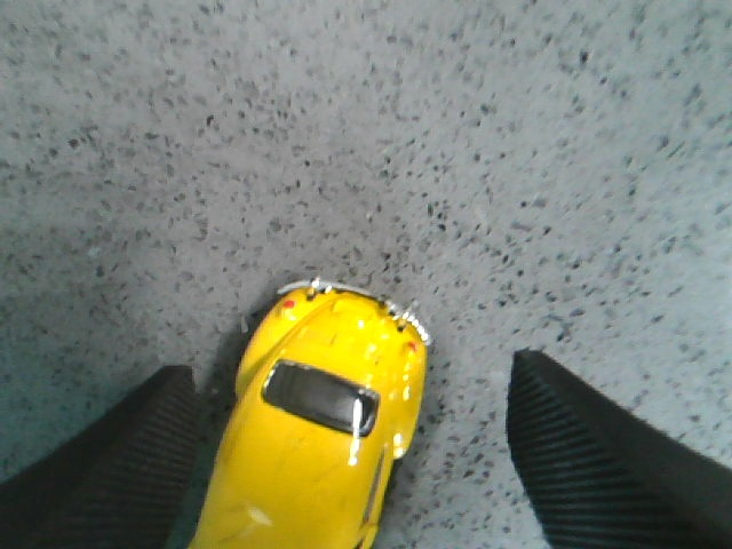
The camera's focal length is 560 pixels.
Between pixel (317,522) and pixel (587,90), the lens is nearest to pixel (317,522).
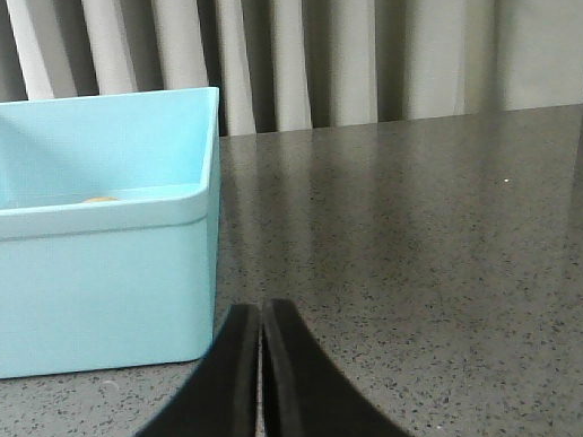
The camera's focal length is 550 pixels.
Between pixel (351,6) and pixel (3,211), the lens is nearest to pixel (3,211).
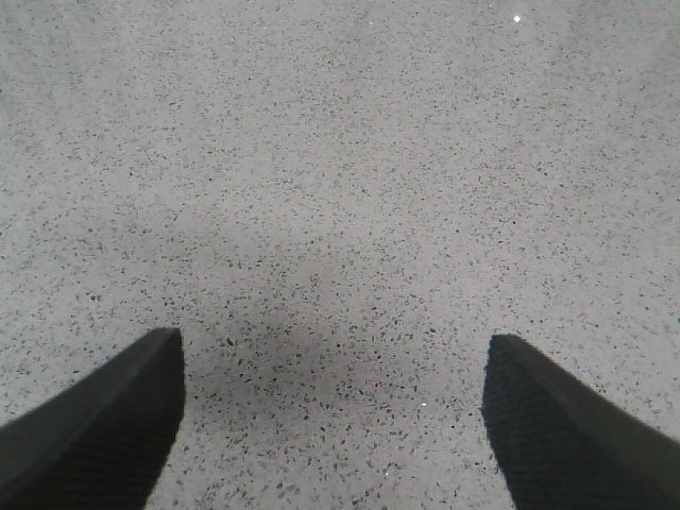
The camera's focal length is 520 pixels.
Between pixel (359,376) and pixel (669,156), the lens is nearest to pixel (359,376).
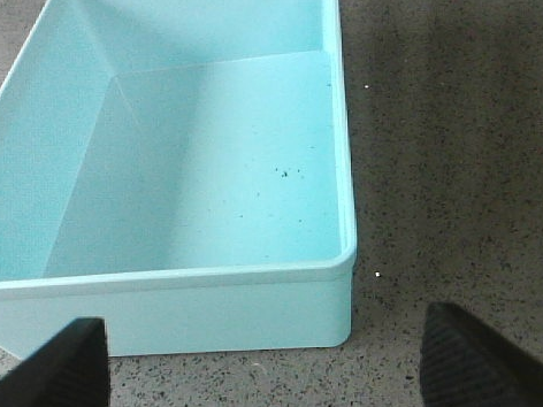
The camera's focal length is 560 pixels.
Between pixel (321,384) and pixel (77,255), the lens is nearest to pixel (321,384).
